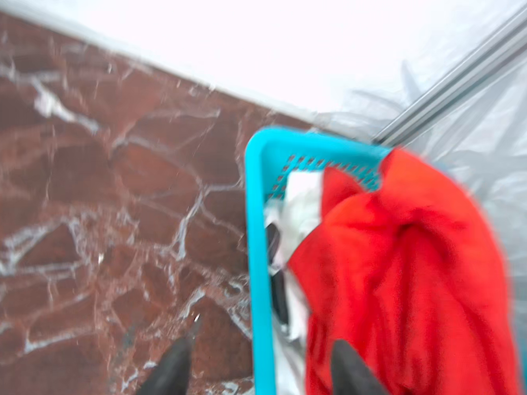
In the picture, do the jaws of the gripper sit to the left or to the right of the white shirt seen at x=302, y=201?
left
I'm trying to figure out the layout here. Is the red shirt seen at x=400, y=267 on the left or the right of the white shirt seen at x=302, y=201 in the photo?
right
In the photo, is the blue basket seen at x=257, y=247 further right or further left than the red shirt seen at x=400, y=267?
left
